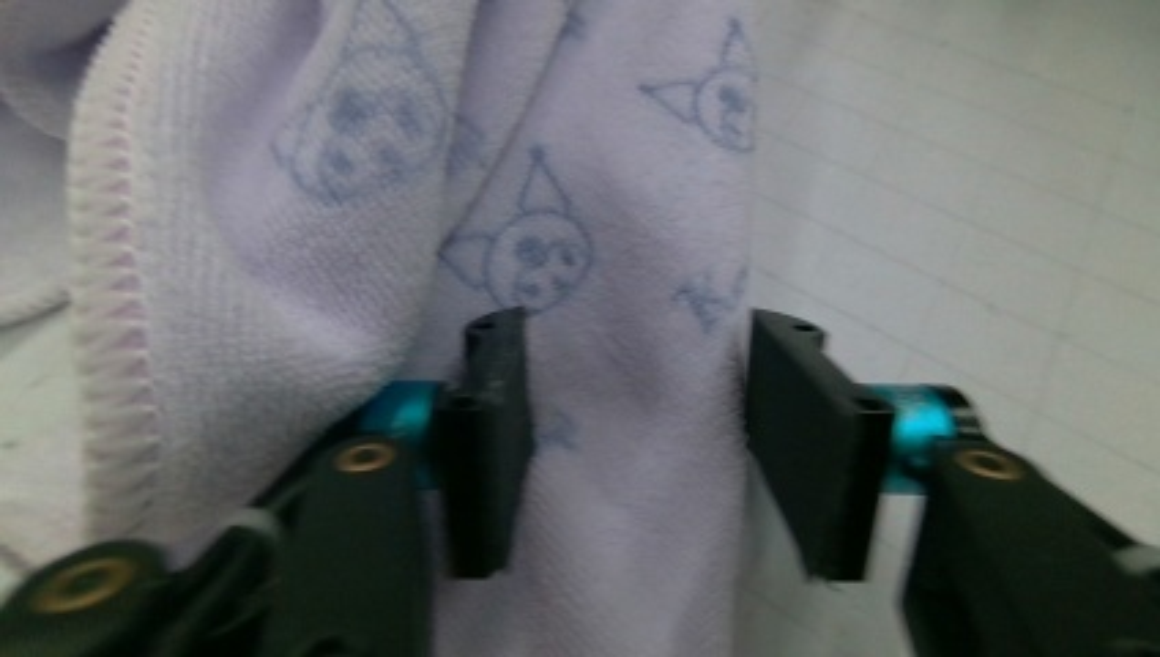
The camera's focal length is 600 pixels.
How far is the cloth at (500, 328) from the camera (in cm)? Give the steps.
True size: about 8.6 cm
Endpoints: (75, 328), (737, 328)
Size in pixels = 737 - 75 = 662 px
Distance = focal length * true size / size in pixels = 600 * 8.6 / 662 = 7.8 cm
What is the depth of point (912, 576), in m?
0.071
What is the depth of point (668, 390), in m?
0.093
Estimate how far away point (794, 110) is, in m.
0.159
